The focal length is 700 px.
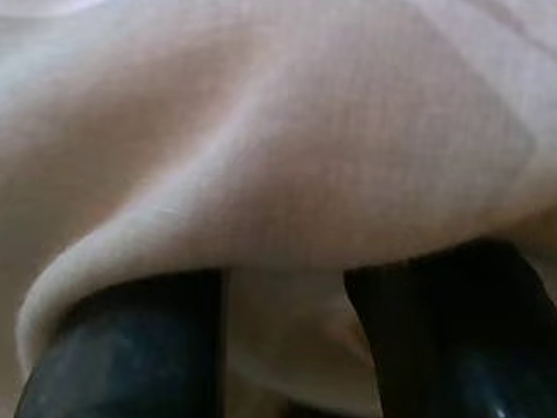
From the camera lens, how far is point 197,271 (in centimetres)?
6.2

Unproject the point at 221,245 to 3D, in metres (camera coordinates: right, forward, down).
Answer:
(-0.005, 0.061, 0.003)

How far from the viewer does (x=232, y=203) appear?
0.062 m

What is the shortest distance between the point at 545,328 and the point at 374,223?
0.057ft

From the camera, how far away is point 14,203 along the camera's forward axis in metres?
0.072

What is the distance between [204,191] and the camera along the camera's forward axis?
0.204 feet

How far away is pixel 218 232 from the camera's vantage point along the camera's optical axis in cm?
6.1

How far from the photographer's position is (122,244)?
0.208 feet

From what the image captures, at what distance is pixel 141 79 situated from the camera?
6.9 centimetres

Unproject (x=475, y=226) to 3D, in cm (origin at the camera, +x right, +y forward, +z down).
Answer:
(1.7, 5.9, 0.1)

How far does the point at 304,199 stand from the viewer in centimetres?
6.1

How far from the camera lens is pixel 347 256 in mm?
61

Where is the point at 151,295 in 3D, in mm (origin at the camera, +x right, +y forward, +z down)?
(-11, 62, 7)
